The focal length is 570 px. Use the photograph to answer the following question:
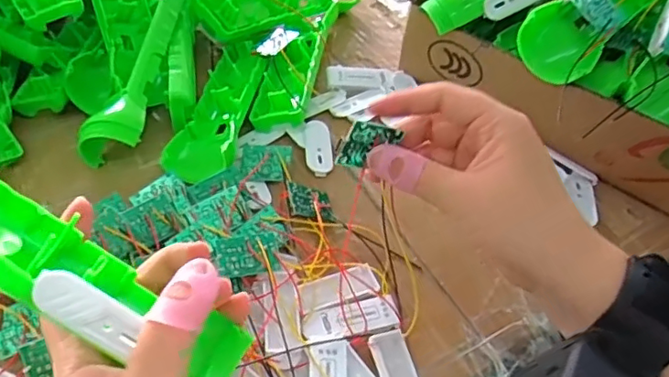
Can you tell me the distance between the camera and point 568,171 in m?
0.41

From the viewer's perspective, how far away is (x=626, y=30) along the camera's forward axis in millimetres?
396

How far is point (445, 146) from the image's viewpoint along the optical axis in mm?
317

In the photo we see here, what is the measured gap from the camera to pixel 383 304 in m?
0.34

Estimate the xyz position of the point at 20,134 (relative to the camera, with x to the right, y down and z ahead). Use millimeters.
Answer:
(-231, -40, 420)

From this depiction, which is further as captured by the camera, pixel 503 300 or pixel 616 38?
pixel 616 38

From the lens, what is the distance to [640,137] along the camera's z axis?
0.37m

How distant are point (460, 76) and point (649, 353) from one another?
0.810 feet

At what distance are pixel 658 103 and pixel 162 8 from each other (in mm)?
366

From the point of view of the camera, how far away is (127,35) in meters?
0.44

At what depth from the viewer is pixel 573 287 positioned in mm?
267

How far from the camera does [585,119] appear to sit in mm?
389

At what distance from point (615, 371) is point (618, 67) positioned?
0.734ft

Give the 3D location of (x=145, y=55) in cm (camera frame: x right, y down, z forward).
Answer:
(-13.8, -9.7, 41.9)

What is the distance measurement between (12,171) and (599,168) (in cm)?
41.7

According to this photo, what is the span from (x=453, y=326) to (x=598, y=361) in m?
0.11

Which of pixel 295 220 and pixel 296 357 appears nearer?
pixel 296 357

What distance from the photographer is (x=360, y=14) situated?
21.89 inches

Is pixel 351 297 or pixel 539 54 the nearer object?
pixel 351 297

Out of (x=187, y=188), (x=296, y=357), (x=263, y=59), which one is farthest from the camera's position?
(x=263, y=59)

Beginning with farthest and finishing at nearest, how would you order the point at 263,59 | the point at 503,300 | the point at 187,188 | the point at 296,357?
the point at 263,59
the point at 187,188
the point at 503,300
the point at 296,357

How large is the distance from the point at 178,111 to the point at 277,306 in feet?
0.57

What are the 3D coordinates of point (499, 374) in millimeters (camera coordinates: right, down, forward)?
(93, 105, 322)
